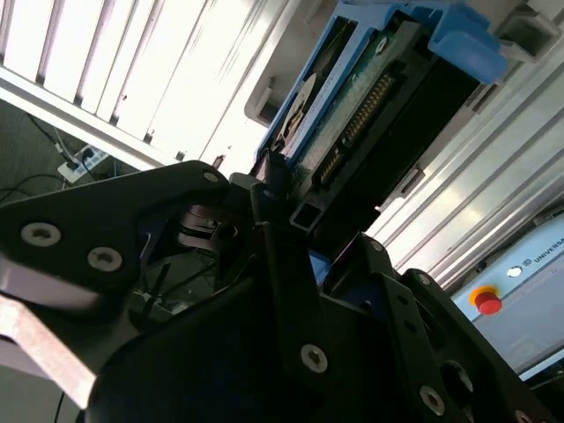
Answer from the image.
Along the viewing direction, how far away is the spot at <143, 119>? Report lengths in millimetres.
Around 384 mm
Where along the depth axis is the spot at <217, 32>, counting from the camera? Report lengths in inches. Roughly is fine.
Around 13 in
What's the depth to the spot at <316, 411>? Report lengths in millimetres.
Around 61 mm
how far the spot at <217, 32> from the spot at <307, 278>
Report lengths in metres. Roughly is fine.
Around 0.32 m
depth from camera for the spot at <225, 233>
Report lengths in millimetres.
Around 112 mm
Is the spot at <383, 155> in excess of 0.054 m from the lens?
Yes
